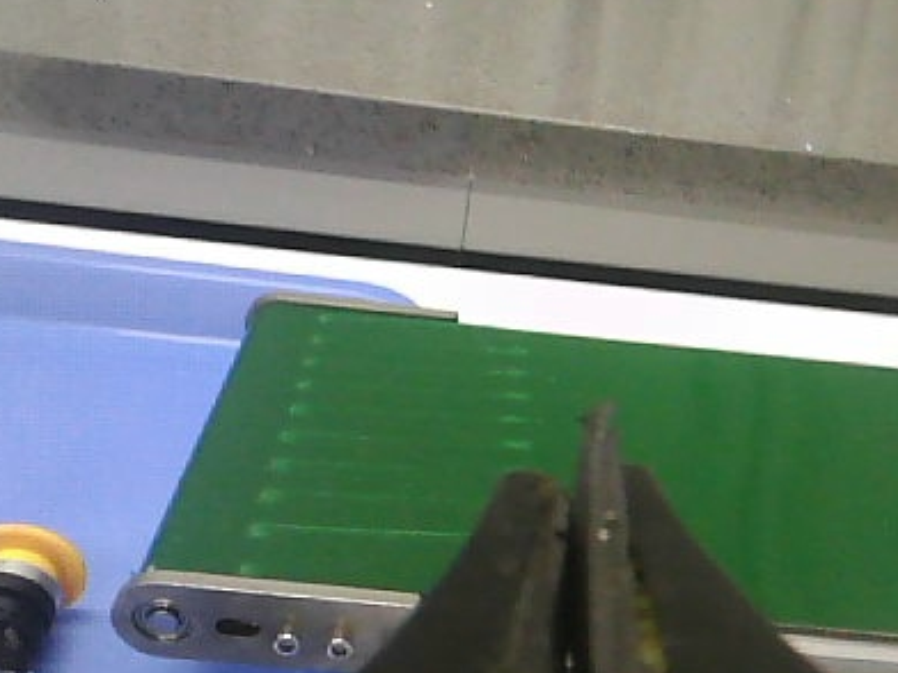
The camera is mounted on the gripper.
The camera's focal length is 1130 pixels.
Input: Which is closer to the gripper's fingertips, the green conveyor belt or the blue tray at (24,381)?
Output: the green conveyor belt
